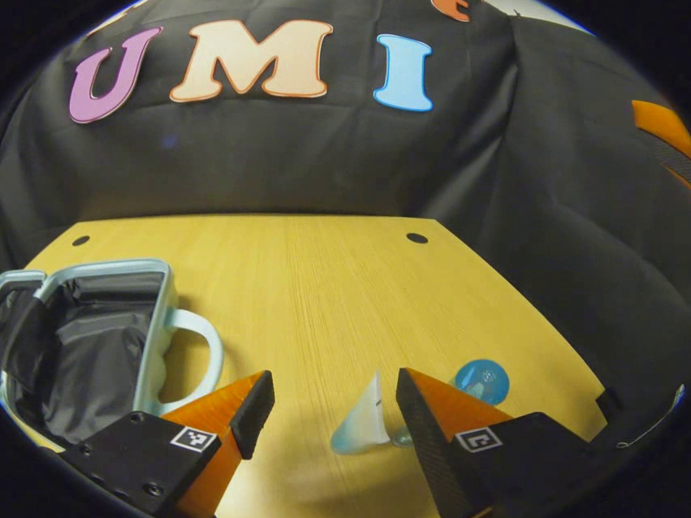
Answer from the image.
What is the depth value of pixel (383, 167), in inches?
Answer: 25.6 inches
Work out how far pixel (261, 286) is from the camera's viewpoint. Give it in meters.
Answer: 0.381 meters
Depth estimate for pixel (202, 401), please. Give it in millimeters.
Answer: 89 millimeters
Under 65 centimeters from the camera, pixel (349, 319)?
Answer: yes
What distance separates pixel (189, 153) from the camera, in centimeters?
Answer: 48.5 centimeters
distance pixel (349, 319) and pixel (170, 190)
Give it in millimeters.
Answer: 564 millimeters
